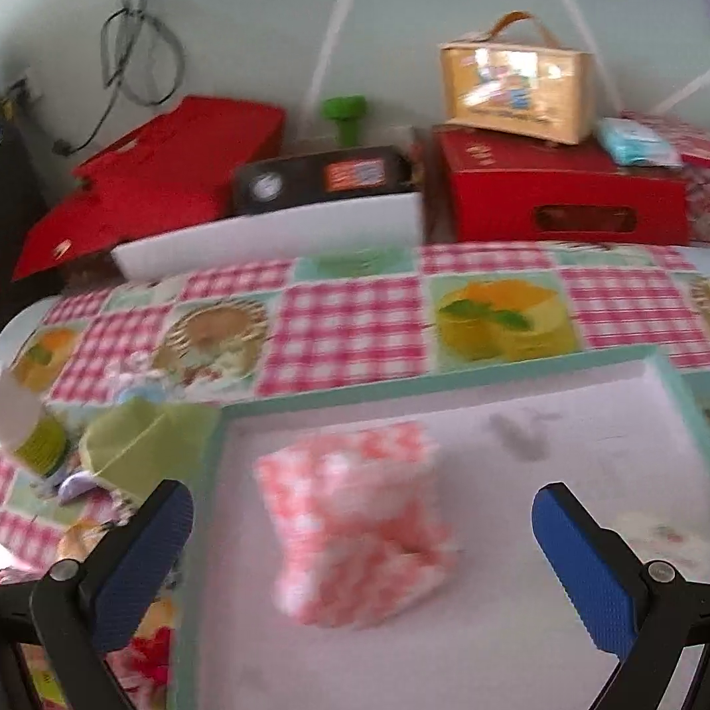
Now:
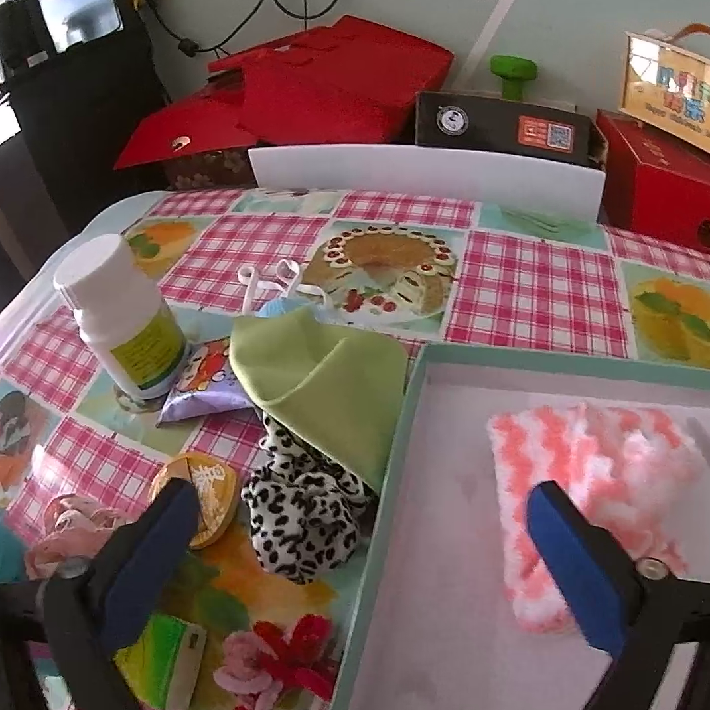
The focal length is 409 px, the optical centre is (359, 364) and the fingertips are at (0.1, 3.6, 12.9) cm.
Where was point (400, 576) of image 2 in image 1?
[223, 591]
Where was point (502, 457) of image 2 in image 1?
[264, 489]
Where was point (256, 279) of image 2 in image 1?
[119, 372]
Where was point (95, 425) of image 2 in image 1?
[21, 512]
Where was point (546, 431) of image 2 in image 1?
[297, 462]
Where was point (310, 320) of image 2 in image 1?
[143, 404]
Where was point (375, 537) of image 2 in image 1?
[186, 568]
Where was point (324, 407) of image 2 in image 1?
[141, 472]
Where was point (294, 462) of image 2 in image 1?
[140, 515]
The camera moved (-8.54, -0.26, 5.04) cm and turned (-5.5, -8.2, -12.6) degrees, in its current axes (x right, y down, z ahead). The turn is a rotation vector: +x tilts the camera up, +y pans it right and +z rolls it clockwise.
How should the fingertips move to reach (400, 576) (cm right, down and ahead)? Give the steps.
Same point in image 1: (223, 591)
Lens distortion: too large to triangulate
Estimated depth ≈ 15.9 cm
Right of the camera ≈ 1.8 cm
Down from the camera ≈ 9.2 cm
From the fingertips = (right, down, depth) - fingertips = (1.8, 9.2, 15.9) - (0.1, 3.6, 12.9) = (1.7, 5.6, 3.0) cm
Between the fingers? no
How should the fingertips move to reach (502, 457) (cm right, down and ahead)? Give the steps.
Same point in image 1: (264, 489)
Lens distortion: too large to triangulate
Estimated depth ≈ 15.2 cm
Right of the camera ≈ 5.7 cm
Down from the camera ≈ 3.7 cm
From the fingertips = (right, down, depth) - fingertips = (5.7, 3.7, 15.2) - (0.1, 3.6, 12.9) = (5.6, 0.1, 2.3) cm
Between the fingers? no
